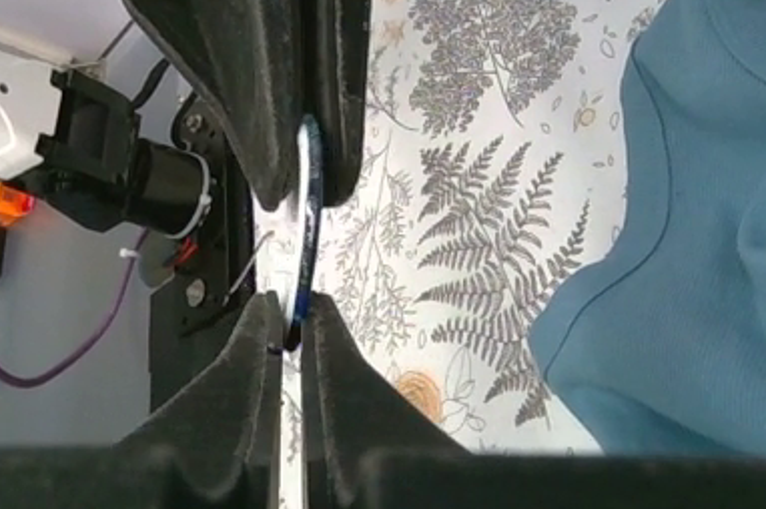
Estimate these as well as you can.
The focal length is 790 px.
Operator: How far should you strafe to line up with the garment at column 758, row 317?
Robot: 14.1 cm to the right
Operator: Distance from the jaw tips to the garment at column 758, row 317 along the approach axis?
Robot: 4.8 cm
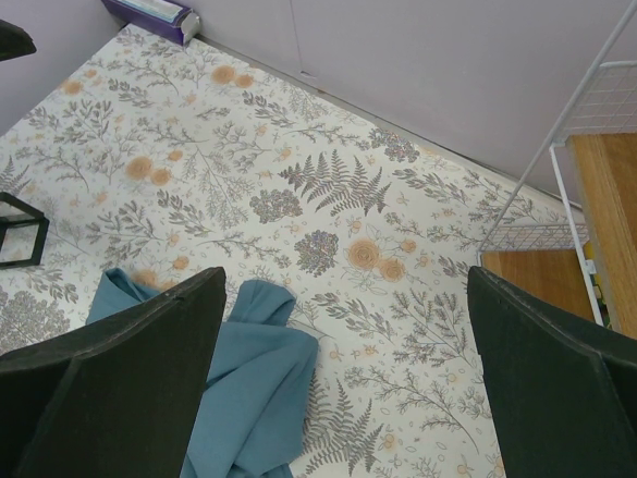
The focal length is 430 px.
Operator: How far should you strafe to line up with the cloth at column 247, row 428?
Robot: 9.7 cm to the left
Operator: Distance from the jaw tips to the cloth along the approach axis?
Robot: 3.0 cm
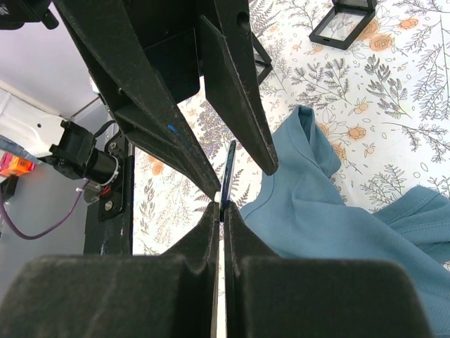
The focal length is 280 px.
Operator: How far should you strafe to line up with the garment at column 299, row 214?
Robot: 8.4 cm to the right
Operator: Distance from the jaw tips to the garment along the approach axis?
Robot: 8.3 cm
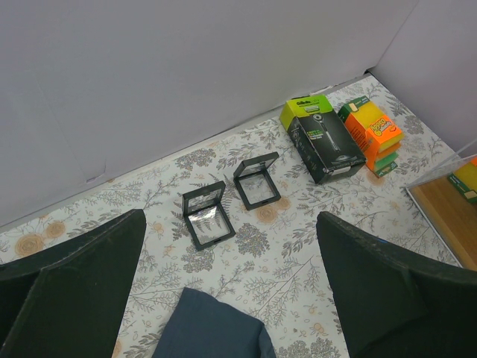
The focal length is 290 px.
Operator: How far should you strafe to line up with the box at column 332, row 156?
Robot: 16.5 cm to the right
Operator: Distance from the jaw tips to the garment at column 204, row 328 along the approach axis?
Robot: 1.6 cm
